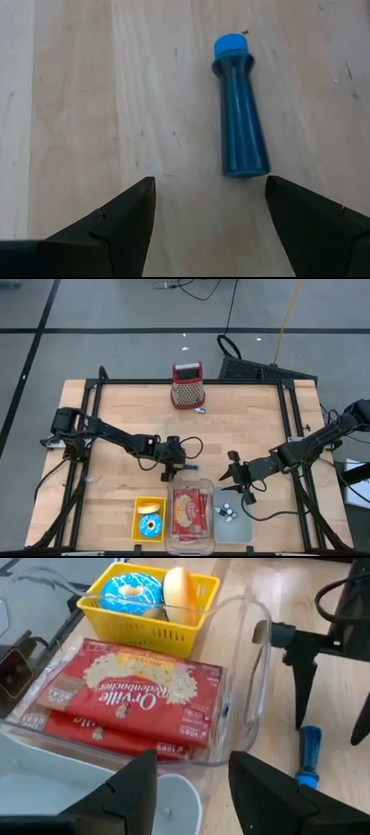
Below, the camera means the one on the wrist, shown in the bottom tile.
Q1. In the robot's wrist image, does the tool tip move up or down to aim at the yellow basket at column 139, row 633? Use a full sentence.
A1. Per the wrist feed, pointing the jaws at the yellow basket at column 139, row 633 needs a move up.

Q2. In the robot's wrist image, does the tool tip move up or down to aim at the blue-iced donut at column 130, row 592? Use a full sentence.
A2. Per the wrist feed, pointing the jaws at the blue-iced donut at column 130, row 592 needs a move up.

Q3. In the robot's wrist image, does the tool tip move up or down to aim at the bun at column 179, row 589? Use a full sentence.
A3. Per the wrist feed, pointing the jaws at the bun at column 179, row 589 needs a move up.

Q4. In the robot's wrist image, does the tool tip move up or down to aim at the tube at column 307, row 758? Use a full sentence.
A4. Per the wrist feed, pointing the jaws at the tube at column 307, row 758 needs a move down.

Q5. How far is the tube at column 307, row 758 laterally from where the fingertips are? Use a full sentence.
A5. I need to move sideways to line up with the tube at column 307, row 758, and the move is 122 millimeters to the right.

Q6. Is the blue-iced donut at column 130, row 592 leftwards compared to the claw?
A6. Yes

